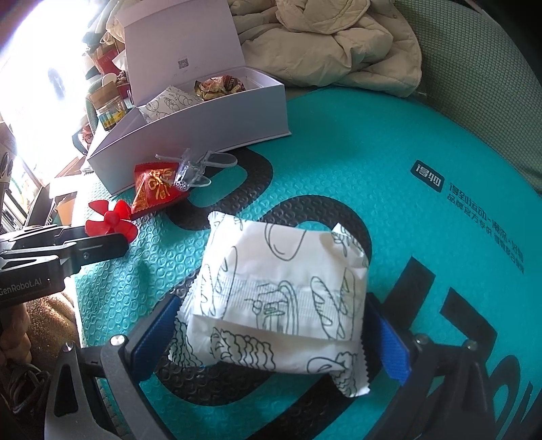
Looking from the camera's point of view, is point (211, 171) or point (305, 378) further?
point (211, 171)

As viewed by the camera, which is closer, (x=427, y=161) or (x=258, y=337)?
(x=258, y=337)

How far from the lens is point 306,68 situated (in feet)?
0.948

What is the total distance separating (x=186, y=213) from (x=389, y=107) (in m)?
0.353

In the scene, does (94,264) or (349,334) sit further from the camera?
(94,264)

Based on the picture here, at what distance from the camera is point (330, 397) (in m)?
0.082

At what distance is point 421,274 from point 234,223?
0.125 meters

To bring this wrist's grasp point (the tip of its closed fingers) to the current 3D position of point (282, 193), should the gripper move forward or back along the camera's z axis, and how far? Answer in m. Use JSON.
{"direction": "forward", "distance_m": 0.035}

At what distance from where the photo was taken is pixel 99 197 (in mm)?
207

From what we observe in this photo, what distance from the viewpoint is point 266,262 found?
0.085 m

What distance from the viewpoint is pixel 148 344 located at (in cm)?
6.7

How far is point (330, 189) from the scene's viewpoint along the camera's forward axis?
16.1 centimetres

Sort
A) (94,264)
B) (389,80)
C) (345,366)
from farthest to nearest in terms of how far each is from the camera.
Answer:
(389,80)
(94,264)
(345,366)

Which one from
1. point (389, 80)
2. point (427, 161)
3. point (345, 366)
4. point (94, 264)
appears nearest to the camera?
point (345, 366)

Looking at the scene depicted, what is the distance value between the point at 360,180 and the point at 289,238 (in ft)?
0.376

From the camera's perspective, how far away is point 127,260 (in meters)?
0.141

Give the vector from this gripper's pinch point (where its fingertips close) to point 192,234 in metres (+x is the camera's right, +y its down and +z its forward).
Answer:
(-0.059, -0.037, 0.022)

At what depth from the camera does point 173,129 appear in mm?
167

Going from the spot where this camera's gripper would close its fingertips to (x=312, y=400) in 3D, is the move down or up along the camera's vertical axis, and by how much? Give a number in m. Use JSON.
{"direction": "down", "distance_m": 0.051}

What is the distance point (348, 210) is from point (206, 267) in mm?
110

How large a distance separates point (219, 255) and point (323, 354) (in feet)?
0.199

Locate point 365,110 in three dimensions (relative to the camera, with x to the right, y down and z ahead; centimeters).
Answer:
(14.6, -18.9, 25.2)

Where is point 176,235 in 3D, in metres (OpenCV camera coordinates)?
(-0.072, 0.001, 0.151)

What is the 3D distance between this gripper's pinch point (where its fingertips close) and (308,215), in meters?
0.060

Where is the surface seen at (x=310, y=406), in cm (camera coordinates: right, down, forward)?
(2.2, 9.1, 8.0)

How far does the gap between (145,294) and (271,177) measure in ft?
0.452

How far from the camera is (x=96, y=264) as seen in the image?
0.140m
